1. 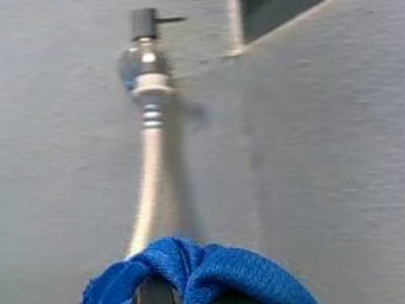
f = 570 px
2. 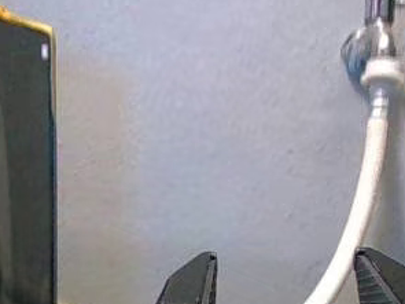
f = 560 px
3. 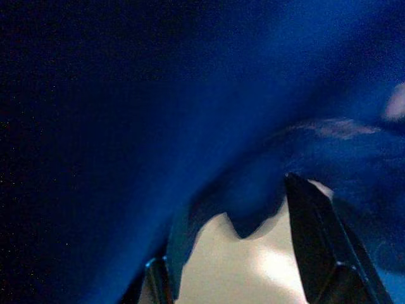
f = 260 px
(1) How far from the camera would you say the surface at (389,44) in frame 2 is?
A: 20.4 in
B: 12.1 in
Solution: A: 20.4 in
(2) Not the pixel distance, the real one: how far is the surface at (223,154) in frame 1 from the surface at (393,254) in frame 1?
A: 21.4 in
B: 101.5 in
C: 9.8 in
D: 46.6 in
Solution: C: 9.8 in
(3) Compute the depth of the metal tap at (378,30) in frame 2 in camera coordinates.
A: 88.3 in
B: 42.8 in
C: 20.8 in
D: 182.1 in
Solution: C: 20.8 in
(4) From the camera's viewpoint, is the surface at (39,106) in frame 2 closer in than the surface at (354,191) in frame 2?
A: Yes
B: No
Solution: A: Yes
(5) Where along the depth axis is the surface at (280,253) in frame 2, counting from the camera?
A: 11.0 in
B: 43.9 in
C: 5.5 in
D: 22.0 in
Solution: D: 22.0 in
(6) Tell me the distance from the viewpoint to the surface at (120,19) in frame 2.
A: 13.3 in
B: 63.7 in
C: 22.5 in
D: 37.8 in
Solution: C: 22.5 in
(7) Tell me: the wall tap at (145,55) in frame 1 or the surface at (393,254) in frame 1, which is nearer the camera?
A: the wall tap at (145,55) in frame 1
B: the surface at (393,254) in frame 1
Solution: B: the surface at (393,254) in frame 1
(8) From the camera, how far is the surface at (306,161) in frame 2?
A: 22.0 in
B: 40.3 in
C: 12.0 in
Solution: A: 22.0 in
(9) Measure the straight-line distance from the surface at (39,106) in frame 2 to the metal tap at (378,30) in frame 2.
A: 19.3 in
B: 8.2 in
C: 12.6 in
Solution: C: 12.6 in
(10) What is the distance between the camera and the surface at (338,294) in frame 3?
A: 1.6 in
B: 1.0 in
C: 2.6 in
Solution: C: 2.6 in
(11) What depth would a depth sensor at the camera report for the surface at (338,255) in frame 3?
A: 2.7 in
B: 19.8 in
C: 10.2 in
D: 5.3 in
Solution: A: 2.7 in
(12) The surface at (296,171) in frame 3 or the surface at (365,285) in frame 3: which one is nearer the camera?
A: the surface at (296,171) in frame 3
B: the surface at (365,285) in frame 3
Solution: B: the surface at (365,285) in frame 3
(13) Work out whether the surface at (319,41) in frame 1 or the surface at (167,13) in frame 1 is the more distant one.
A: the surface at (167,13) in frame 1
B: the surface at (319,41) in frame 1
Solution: A: the surface at (167,13) in frame 1
